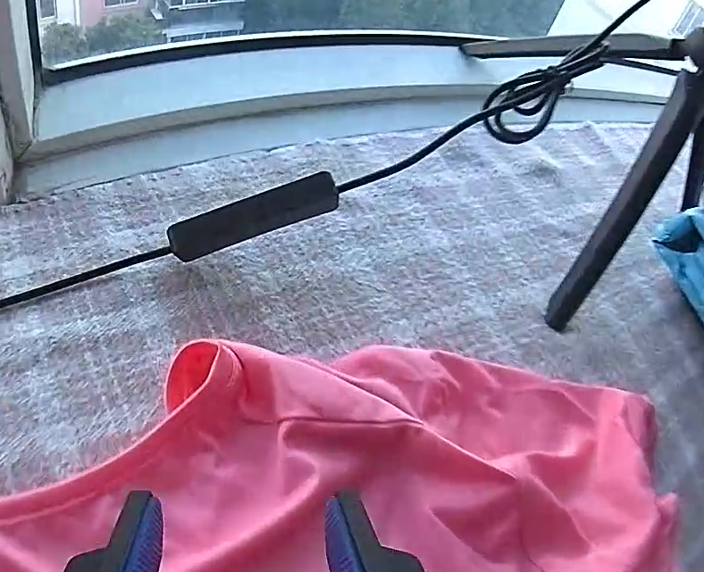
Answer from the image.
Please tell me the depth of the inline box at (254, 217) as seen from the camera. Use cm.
22 cm from the camera.
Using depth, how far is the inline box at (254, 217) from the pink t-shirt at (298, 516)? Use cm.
Around 12 cm, point to point.
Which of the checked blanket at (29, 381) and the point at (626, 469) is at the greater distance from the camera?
It would be the point at (626, 469).
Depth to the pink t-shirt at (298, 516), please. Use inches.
That's 7 in.
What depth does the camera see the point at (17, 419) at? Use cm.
It's 17 cm away.
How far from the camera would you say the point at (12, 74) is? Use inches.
About 8 in from the camera.
